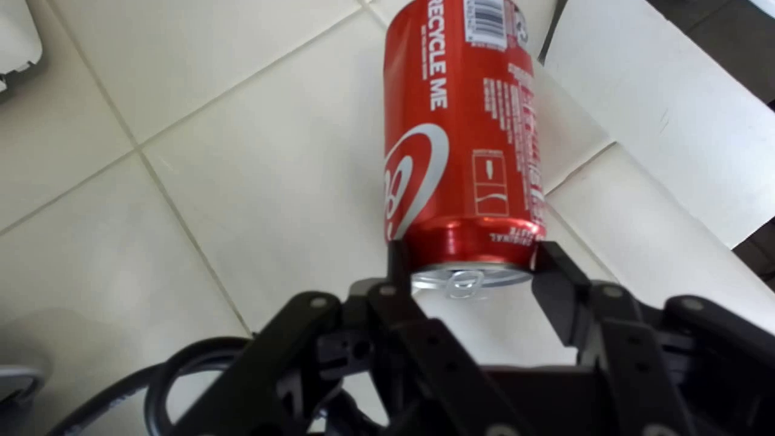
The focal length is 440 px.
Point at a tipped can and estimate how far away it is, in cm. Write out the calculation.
Location: (463, 133)
Edge pixels: (385, 144), (537, 143)
Size in pixels = √((537 - 385)² + (144 - 143)²) = 152 px
Real size ≈ 6.0 cm
Depth = focal length × real size / size in pixels = 440 × 6.0 / 152 = 17.4 cm
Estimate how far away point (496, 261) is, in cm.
15.4
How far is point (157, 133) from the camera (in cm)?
25.3
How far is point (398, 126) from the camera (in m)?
0.18
